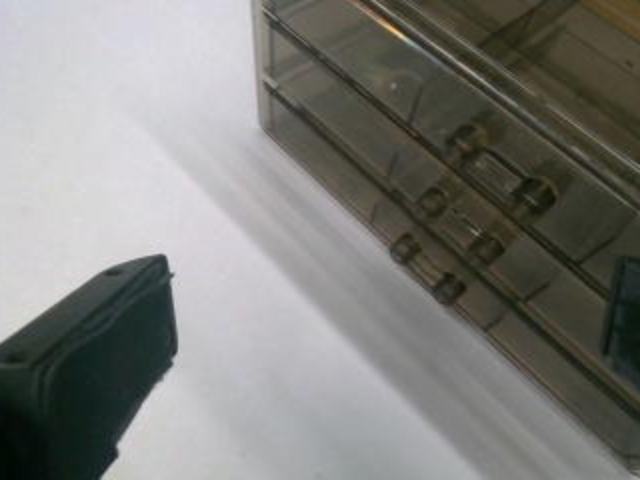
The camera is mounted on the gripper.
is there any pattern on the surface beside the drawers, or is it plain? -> it's plain, with just some soft grey streaks of shadow running alongside the drawers.
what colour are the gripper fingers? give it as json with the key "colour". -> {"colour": "black"}
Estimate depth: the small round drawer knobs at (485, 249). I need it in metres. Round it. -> 0.16 metres.
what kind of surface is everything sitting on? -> a plain white surface
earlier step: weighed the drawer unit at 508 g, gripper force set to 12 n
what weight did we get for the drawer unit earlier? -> 508 g
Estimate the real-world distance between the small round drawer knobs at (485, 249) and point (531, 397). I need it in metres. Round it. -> 0.07 metres.
